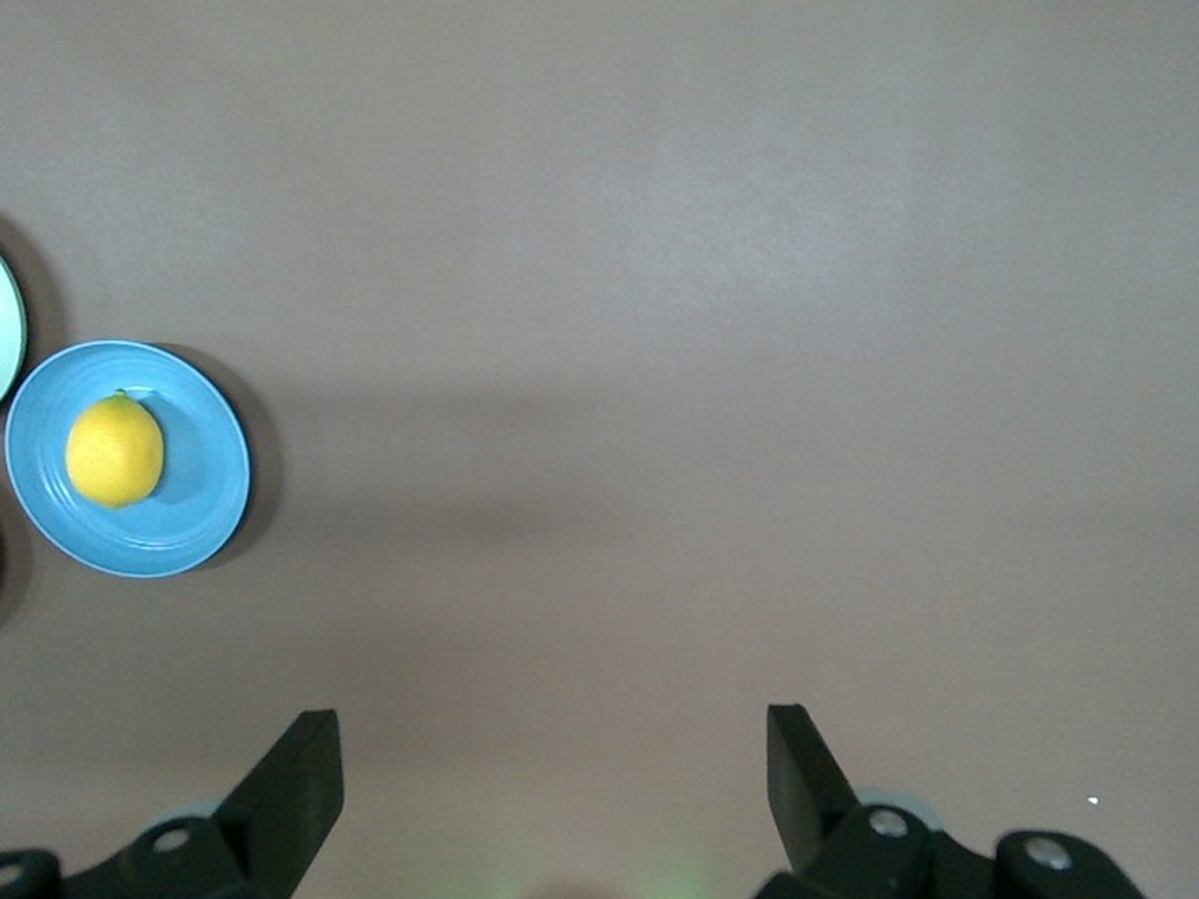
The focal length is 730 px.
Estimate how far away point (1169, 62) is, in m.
0.538
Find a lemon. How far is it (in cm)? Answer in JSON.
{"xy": [115, 444], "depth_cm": 54.6}
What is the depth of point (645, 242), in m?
0.570
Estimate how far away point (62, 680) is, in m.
0.658
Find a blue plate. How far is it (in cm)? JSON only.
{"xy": [152, 538], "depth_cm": 61.4}
